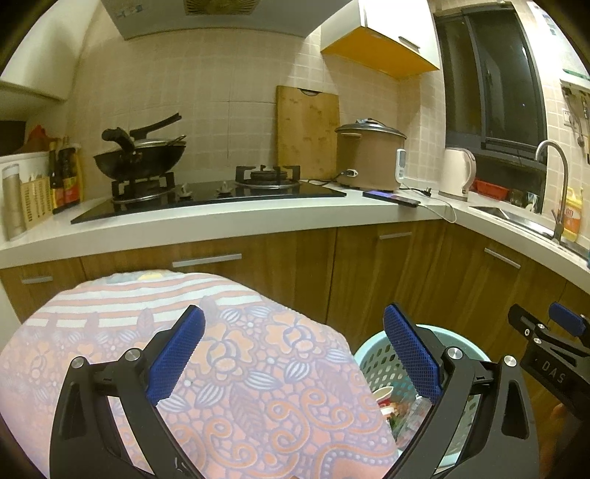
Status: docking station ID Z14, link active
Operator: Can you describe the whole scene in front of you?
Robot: I'm in a kitchen with wooden cabinets, a pale countertop and beige tiled walls. A black wok sits on the gas hob, with a wooden board, a large lidded cooker and a white kettle further along the counter. In front of me are a surface covered with a pink floral cloth and a pale green basket holding some rubbish.
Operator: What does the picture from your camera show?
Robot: It shows a kitchen counter with a gas hob, cookware and a sink, with a floral cloth and a basket in front of it.
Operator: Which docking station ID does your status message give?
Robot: Docking station Z14
Operator: State how much farther from the camera the spot at pixel (344,368) is than the pink floral cloth at (236,387). In centimetres, please. Round it. Leave out the unit.
Robot: 4
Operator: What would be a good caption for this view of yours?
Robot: A home kitchen with a wok on the hob, seen past a robot's gripper jaws.
